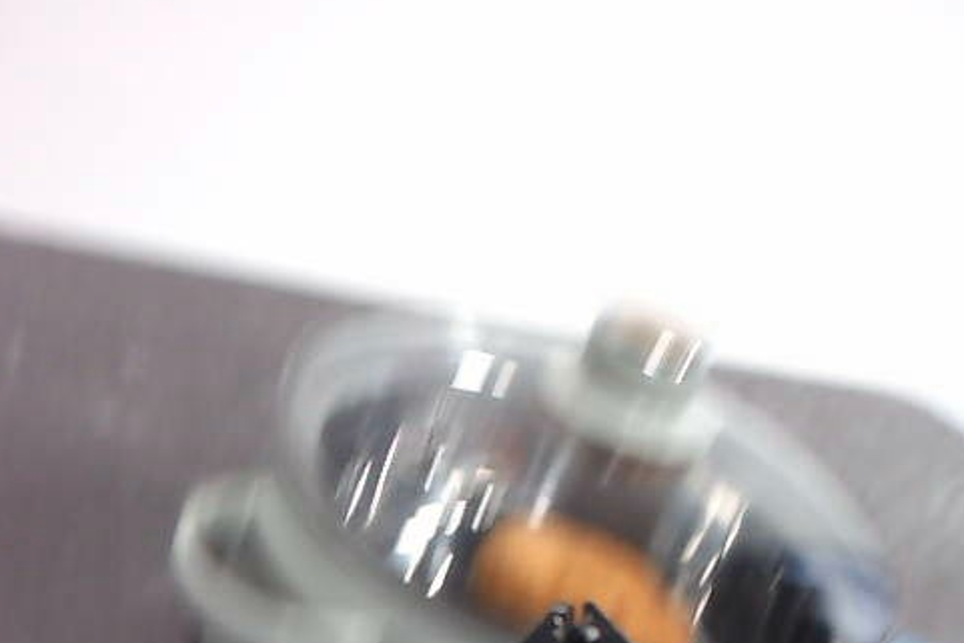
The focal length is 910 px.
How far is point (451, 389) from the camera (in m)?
0.405
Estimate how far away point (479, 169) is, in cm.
82.8
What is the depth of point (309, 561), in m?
0.274
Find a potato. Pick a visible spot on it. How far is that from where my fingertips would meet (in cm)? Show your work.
Where the fingertips would meet: at (573, 633), depth ≈ 13.3 cm
Potato: at (572, 577), depth ≈ 35.2 cm
Ahead = object depth - fingertip depth = 35.2 - 13.3 = 21.9 cm
Right of the fingertips ≈ -0.1 cm
Down from the fingertips ≈ 2.3 cm
Straight-line distance = √(ahead² + right² + down²) = √(21.9² + (-0.1)² + 2.3²) = 22.0 cm
